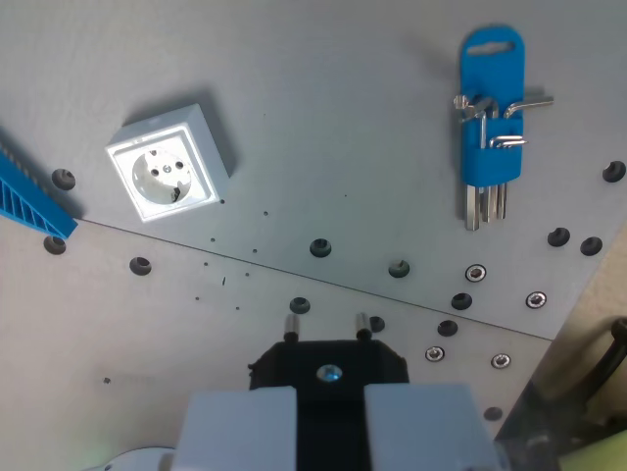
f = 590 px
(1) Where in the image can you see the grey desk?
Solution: x=333, y=137
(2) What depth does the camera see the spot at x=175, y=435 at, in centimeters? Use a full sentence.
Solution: From the viewpoint of this photo, the spot at x=175, y=435 is 59 centimeters away.
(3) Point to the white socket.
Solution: x=169, y=167
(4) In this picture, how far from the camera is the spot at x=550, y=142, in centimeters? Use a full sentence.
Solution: The distance between the lens and the spot at x=550, y=142 is 46 centimeters.
